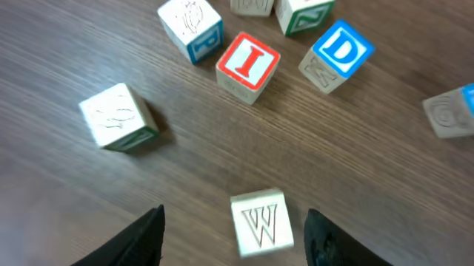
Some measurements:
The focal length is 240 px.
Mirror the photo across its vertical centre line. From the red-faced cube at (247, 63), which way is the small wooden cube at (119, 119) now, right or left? right
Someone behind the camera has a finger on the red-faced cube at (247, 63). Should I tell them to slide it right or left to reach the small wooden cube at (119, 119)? left
